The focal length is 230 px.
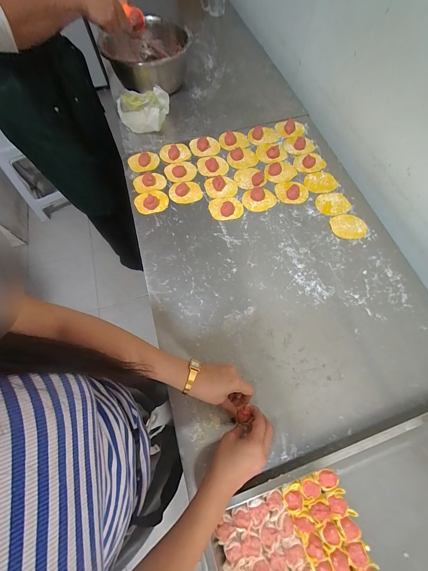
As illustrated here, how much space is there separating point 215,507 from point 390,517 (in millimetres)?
311

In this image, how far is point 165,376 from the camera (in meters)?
0.367

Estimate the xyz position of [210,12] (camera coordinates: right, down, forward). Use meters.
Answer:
(-0.011, -1.003, 0.862)

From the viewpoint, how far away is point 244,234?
0.587m

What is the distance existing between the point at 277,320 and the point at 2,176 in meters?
1.757

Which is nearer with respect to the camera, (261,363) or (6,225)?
(261,363)

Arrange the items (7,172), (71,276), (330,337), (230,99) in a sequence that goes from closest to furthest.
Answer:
(330,337)
(230,99)
(7,172)
(71,276)

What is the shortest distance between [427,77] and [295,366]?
0.629 metres

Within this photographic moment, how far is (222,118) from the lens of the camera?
0.749 metres

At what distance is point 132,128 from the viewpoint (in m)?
0.722

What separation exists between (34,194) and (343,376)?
187.6 centimetres

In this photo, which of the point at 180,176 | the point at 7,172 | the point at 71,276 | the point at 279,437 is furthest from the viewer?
the point at 71,276

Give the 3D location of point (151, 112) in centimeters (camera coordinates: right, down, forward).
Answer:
(-17.2, -48.0, 65.0)

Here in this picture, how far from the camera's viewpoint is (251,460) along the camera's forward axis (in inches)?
13.11

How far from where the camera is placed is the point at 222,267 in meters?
0.554

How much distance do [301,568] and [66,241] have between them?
182.8 centimetres

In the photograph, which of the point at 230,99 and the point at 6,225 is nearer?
the point at 230,99

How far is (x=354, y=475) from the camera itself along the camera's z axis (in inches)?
15.76

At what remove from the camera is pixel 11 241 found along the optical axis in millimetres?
1504

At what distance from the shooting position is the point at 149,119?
672mm

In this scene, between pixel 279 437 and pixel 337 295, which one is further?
pixel 337 295

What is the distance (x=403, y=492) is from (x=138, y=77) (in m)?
1.210

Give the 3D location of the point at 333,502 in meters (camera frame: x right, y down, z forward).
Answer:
(0.186, 0.337, 0.366)
